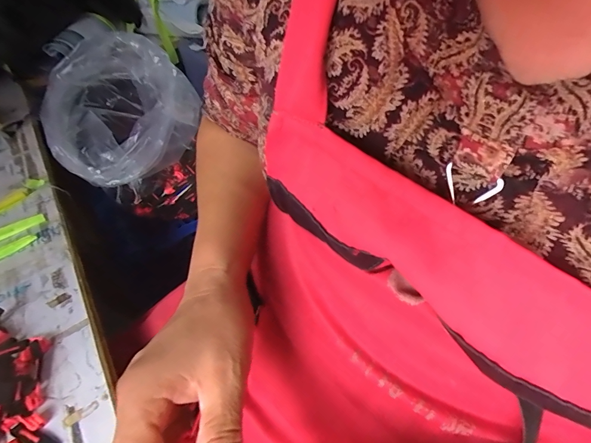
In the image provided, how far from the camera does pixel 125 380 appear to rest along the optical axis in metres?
0.19

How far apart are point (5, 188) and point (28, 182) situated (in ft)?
0.14

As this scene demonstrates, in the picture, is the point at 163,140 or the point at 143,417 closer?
the point at 143,417

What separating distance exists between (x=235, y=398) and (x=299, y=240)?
11.9 cm

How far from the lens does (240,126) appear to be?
332 mm

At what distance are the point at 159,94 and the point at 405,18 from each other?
52.1cm

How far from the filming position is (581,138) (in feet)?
0.44

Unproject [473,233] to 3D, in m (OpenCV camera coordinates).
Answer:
(0.072, 0.005, 0.144)

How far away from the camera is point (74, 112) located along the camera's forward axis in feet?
2.09

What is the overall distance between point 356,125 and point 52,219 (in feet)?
1.66

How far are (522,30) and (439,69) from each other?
1.26 inches

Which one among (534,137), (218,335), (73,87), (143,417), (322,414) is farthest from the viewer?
(73,87)

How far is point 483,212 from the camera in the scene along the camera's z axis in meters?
0.16

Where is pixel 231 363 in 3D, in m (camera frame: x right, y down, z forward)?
(-0.035, 0.078, 0.196)

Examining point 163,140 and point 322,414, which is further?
point 163,140

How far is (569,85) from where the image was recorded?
0.14 meters

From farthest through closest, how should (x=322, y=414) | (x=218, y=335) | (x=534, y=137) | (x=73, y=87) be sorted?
(x=73, y=87) > (x=322, y=414) > (x=218, y=335) > (x=534, y=137)

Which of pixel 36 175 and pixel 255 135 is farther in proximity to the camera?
pixel 36 175

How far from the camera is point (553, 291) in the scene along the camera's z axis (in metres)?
0.13

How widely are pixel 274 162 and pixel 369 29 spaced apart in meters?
0.09

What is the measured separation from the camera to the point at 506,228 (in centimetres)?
15.8

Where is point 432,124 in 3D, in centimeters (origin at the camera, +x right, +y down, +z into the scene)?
(6.5, -4.6, 16.9)

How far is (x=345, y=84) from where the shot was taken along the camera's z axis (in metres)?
0.18
